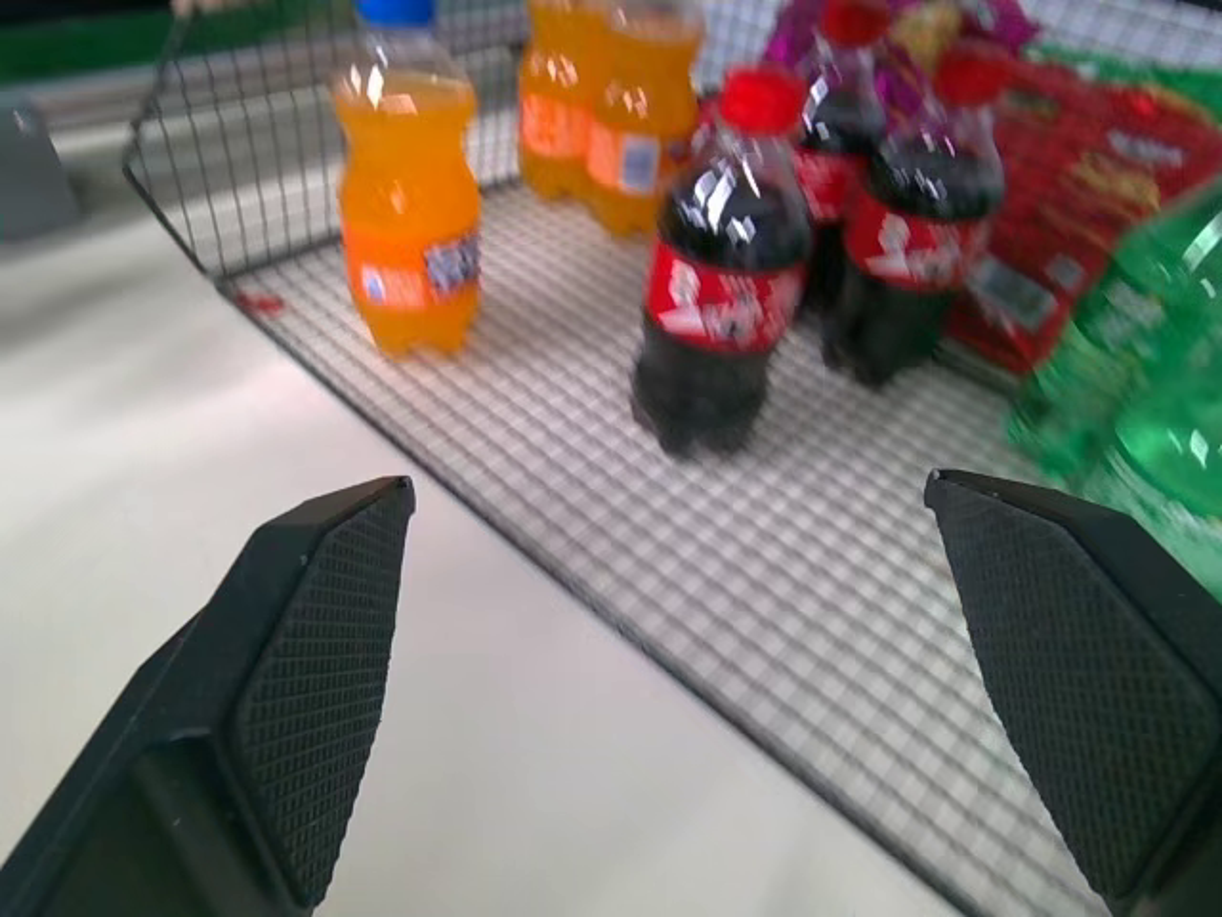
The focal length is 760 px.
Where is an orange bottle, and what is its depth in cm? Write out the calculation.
Location: (646, 109)
Edge pixels: (594, 110), (695, 123)
Span in the image = √((695 − 594)² + (123 − 110)²) = 102 px
Physical span ≈ 5.7 cm
Depth = focal length × physical span ÷ span in the image = 760 × 5.7 ÷ 102 = 42.5 cm
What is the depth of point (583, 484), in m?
0.322
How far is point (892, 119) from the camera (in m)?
0.344
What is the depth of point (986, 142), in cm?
30.4
